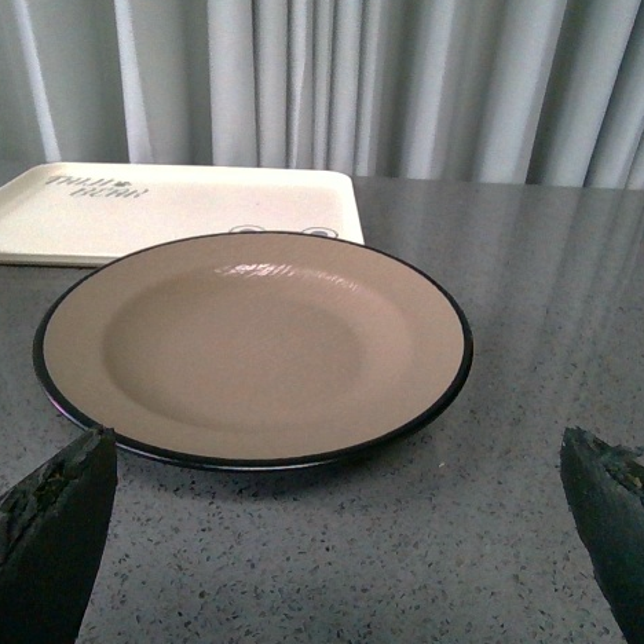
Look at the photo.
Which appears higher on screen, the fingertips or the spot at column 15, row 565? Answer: In the image, the fingertips appear higher than the spot at column 15, row 565.
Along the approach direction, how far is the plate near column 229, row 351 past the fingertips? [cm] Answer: 19.5 cm or so.
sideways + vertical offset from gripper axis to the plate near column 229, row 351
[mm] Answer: Go 40 mm to the left and 108 mm down.
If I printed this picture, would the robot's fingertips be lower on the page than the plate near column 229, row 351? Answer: Yes.
